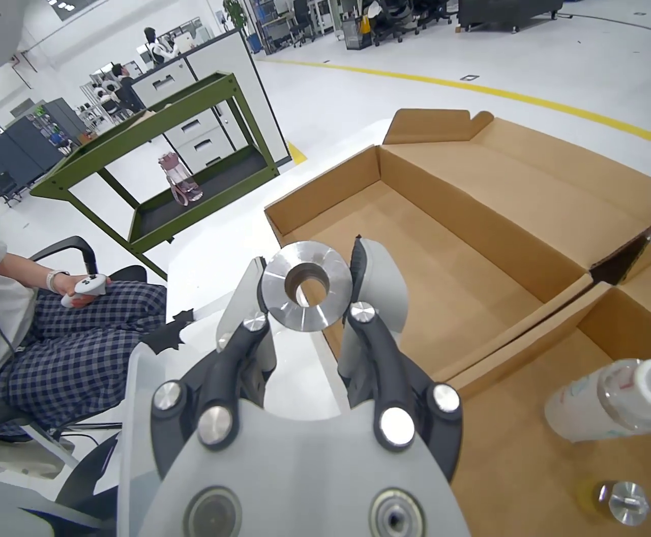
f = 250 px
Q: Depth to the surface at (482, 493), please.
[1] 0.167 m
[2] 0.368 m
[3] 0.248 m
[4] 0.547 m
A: 1
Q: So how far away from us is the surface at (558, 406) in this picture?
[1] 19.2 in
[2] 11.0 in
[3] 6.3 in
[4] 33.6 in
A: 3
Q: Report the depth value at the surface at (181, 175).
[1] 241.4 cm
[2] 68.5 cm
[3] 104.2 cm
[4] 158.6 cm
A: 3
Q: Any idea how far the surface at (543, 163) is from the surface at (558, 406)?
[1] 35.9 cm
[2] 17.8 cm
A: 1
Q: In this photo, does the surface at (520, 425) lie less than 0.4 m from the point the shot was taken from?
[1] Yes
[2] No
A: 1
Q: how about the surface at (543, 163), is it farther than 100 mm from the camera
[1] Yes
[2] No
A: 1
